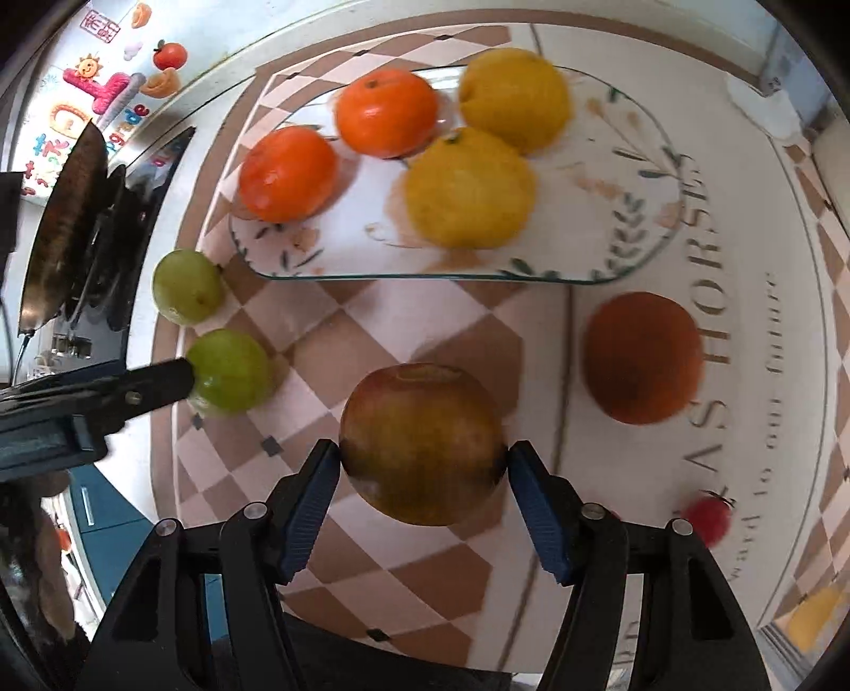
### Hauling the reddish-brown apple over to the brown fruit at 643,356, which side of the reddish-brown apple is the leading side, right or left?
Right

### Which has fewer pixel columns between it and the image's left edge: the brown fruit at 643,356 or the reddish-brown apple?
The reddish-brown apple

